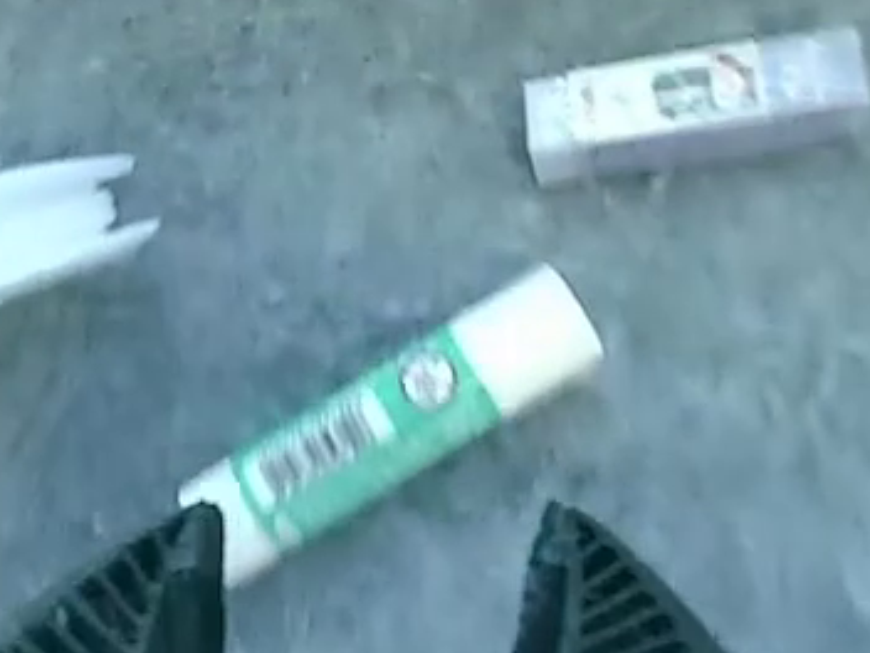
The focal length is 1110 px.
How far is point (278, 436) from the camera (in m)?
0.203
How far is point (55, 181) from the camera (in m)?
0.226
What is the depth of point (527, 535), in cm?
20.1
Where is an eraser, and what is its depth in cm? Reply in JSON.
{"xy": [693, 102], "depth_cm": 20.0}
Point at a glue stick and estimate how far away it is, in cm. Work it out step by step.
Position in the image: (391, 414)
Opposite edges: (362, 374), (421, 471)
Span in the image = √((421 − 362)² + (471 − 374)²) = 114 px
Physical span ≈ 2.0 cm
Distance from the camera = focal length × physical span / span in the image = 1110 × 2.0 / 114 = 19.5 cm
